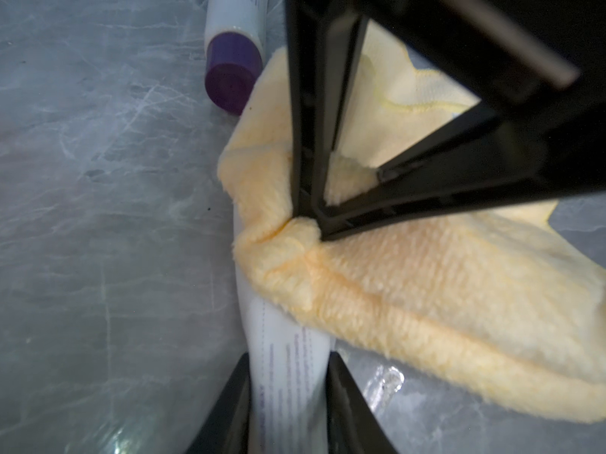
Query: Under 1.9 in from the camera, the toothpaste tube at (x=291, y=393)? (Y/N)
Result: N
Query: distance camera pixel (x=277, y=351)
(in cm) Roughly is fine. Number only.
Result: 8
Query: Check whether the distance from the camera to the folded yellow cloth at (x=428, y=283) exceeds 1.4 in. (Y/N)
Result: Y
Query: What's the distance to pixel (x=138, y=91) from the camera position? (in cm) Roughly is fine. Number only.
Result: 13
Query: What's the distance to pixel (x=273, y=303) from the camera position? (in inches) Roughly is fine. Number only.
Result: 4
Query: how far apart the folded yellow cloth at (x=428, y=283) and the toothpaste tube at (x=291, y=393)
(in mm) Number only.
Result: 53
